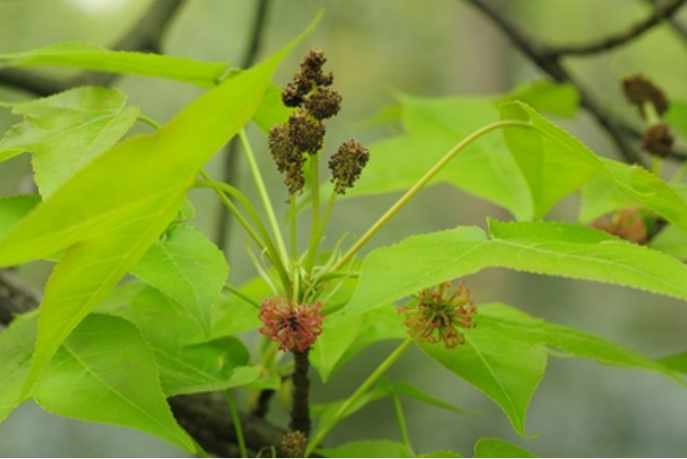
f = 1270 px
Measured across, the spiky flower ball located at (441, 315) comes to 0.014 metres.
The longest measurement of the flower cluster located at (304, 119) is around 0.028 metres.
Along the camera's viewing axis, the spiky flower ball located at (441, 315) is 0.254 metres out.
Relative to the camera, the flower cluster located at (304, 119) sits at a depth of 0.245 metres.
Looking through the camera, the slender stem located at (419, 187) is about 0.260 metres away.
